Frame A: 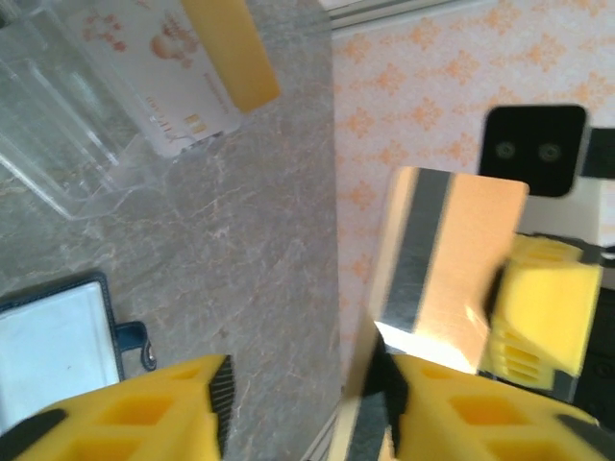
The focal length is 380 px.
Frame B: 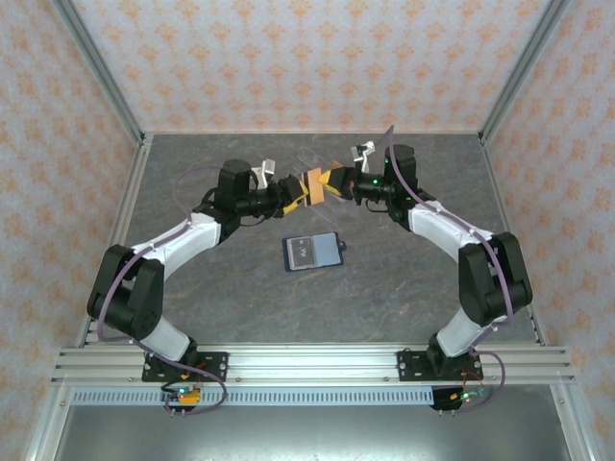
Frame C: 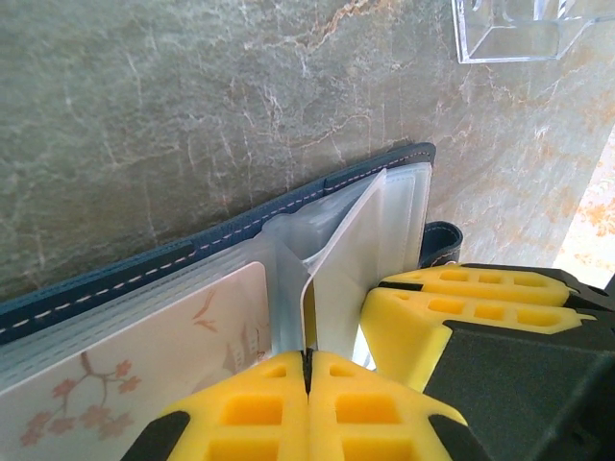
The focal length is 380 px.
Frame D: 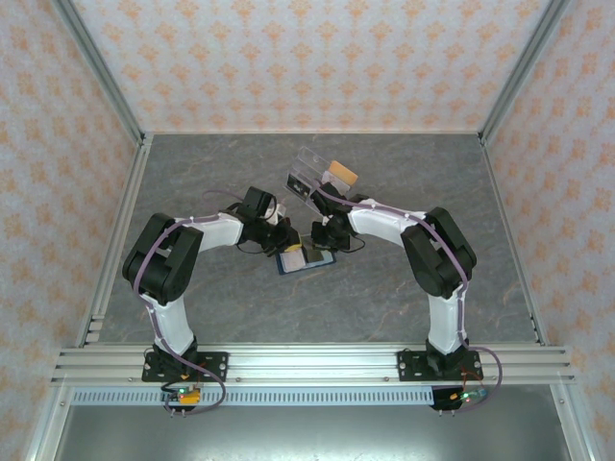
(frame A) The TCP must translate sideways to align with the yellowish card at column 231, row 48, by 1.8 inches to the left.
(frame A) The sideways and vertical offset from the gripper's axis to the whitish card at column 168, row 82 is 3.1 inches to the left and 2.2 inches up.
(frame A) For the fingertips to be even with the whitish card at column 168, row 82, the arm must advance 6.2 inches.
